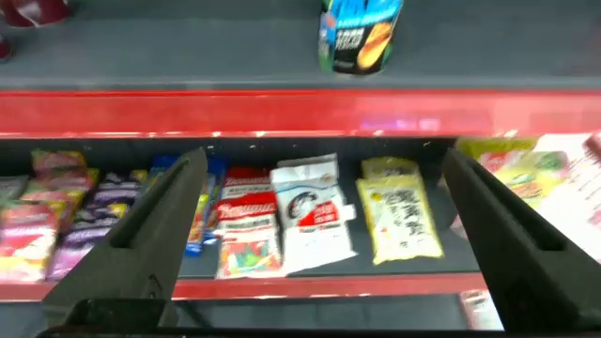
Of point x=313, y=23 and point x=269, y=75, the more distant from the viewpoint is point x=313, y=23.
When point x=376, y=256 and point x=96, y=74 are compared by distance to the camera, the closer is point x=96, y=74.
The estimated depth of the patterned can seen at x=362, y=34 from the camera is ten inches.
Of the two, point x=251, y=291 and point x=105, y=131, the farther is point x=251, y=291.
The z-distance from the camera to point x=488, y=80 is ten inches.
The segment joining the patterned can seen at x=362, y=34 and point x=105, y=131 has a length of nine inches.
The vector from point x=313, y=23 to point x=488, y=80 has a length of eight inches.
